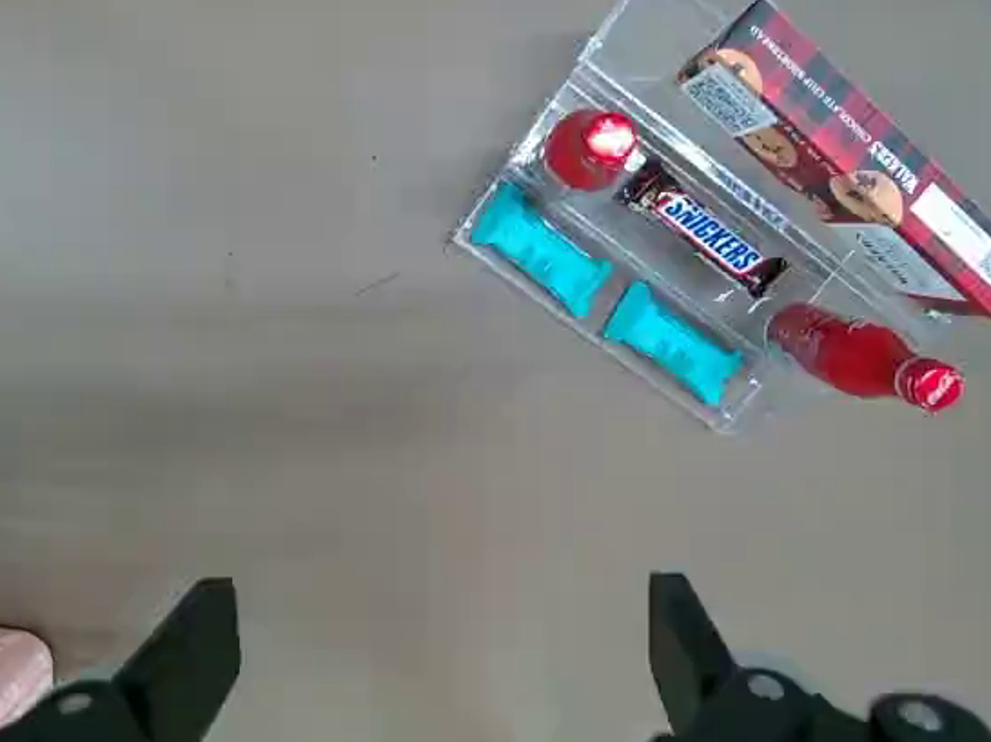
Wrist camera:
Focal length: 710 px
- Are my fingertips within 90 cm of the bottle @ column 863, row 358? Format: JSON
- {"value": true}
